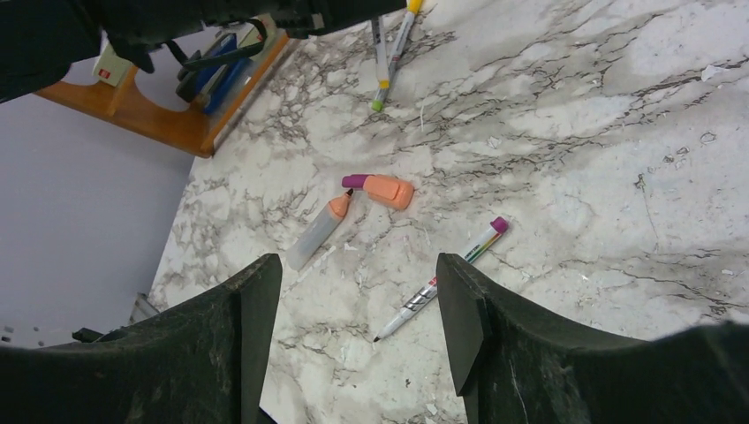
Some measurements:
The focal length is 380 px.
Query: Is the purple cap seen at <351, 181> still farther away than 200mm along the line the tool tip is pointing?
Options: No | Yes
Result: No
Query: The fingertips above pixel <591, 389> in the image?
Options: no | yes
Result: yes
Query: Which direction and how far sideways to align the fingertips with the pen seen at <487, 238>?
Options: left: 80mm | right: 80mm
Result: right: 80mm
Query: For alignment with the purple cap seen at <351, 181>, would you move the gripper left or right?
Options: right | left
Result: left
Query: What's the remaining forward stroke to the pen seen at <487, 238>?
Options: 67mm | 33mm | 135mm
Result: 67mm
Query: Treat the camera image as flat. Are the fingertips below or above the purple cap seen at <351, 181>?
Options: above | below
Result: below
